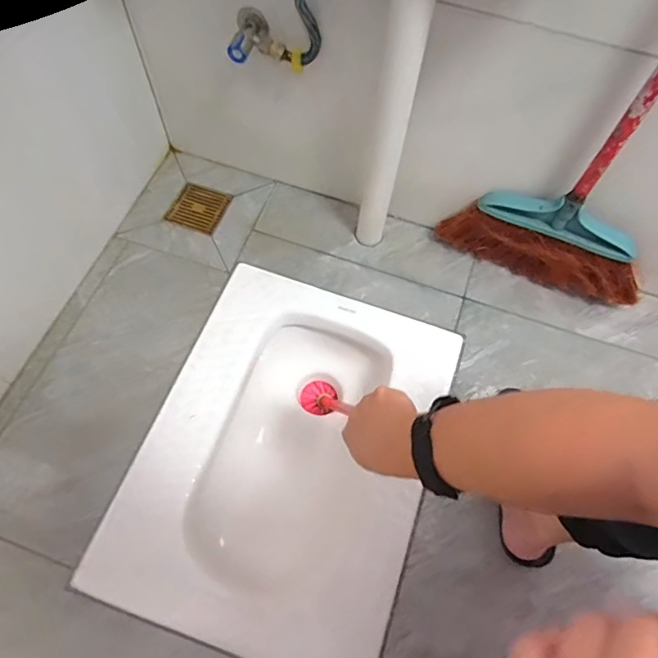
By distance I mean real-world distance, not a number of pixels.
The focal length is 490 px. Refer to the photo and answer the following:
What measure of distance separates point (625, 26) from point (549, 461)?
0.513m

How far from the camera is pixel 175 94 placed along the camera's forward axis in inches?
32.87

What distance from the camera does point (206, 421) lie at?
0.751 metres

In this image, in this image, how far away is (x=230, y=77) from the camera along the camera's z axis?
79.0 cm

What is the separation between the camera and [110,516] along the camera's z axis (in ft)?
2.305

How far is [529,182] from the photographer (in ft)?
2.440

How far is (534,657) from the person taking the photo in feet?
0.638

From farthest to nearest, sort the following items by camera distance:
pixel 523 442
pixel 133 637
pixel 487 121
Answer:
pixel 487 121, pixel 133 637, pixel 523 442

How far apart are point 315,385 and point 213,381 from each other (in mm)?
243

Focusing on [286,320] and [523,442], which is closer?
[523,442]

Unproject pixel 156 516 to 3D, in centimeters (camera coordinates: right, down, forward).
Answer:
(-24.7, 26.8, 70.7)

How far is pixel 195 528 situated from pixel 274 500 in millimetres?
135

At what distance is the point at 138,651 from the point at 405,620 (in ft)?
1.132

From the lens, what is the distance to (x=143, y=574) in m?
0.674

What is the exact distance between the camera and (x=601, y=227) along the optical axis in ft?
2.451

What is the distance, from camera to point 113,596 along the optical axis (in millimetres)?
654

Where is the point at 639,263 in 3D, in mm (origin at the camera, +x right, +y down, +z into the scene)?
(572, -120, 901)

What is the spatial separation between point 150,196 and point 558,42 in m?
0.719

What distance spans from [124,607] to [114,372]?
33.6 centimetres

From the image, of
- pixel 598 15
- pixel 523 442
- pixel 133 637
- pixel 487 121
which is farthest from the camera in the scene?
pixel 487 121

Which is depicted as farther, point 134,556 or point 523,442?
point 134,556

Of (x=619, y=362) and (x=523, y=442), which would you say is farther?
(x=619, y=362)

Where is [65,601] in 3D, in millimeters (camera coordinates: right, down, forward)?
(-344, 357, 647)
